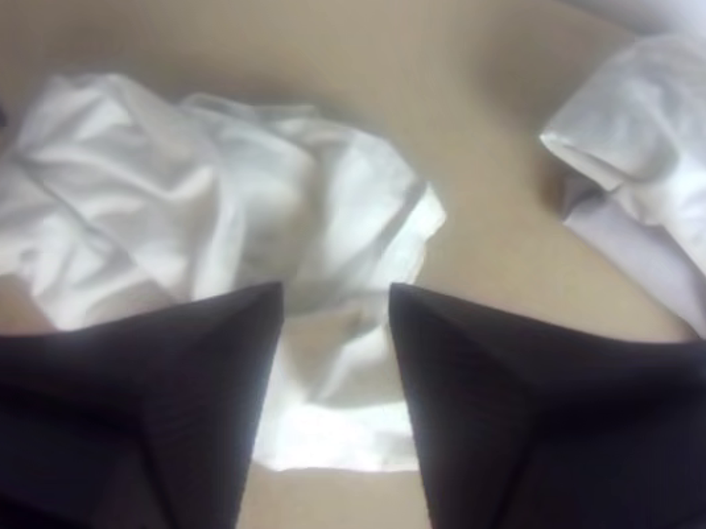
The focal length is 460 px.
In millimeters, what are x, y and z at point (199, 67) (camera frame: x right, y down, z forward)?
(-123, -153, 322)

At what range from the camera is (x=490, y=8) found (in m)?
0.351

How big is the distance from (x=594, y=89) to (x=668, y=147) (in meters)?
0.067

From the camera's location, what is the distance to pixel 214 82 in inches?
12.45

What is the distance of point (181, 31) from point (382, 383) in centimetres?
33.2

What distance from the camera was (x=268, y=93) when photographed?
0.311 metres

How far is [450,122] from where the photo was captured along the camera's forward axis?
11.86 inches

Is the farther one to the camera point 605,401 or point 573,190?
point 573,190

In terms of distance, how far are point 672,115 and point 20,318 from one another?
414mm

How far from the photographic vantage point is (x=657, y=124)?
200 millimetres

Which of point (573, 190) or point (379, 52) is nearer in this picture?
point (573, 190)

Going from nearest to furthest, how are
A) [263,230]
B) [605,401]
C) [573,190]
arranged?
[605,401] → [263,230] → [573,190]

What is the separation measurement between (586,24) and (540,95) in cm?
13.0

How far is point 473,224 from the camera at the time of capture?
0.272 m

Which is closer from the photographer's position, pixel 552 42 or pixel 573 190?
pixel 573 190

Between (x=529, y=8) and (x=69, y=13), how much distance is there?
480 mm

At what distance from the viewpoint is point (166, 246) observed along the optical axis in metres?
0.195

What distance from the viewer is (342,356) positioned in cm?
22.4

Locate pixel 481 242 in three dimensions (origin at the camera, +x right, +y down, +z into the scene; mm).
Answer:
(77, -12, 268)

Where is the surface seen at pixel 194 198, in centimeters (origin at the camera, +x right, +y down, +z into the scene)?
(-7.4, -2.9, 20.3)

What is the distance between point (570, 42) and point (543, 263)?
0.221 metres

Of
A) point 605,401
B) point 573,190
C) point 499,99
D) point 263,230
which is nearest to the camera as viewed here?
point 605,401

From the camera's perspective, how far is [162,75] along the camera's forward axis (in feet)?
1.049
